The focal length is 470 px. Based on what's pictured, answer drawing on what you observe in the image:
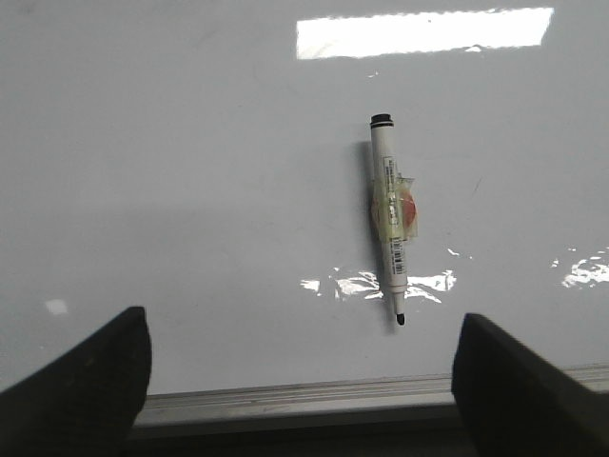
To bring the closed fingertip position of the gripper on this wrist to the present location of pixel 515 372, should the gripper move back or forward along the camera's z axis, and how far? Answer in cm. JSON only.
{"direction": "back", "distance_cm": 2.8}

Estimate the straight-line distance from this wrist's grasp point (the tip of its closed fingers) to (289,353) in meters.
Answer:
0.206

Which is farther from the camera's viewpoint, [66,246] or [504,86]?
[504,86]

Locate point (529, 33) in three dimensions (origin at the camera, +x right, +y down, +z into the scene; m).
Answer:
(0.164, -0.128, 0.345)

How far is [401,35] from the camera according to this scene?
34.0cm

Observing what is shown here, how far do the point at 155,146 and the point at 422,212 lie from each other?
0.190m

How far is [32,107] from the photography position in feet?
1.046

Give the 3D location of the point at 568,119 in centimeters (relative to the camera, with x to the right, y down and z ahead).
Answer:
(18.9, -6.5, 34.0)

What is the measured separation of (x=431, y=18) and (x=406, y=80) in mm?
50

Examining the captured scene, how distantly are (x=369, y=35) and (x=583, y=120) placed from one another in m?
0.166

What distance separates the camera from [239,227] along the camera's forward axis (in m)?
0.319

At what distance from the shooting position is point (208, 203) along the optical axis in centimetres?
32.0

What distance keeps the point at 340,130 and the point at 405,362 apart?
16.4 cm

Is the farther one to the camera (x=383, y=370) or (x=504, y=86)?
(x=504, y=86)

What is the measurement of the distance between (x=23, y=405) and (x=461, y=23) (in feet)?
1.161

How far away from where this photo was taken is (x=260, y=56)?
0.332 m

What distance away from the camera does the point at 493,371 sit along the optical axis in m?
0.096

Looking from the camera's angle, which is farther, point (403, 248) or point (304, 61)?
point (304, 61)

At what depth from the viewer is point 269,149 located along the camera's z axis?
1.070ft

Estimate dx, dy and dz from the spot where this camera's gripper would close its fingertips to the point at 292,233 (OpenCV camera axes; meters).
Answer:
(-0.008, -0.016, 0.205)

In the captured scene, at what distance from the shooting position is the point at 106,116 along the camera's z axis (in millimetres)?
321

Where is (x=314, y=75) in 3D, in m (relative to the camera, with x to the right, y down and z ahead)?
(0.007, -0.095, 0.333)

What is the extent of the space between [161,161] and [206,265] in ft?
0.254

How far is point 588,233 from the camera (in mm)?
334

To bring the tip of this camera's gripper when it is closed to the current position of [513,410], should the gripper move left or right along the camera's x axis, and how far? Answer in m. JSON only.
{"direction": "right", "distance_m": 0.040}
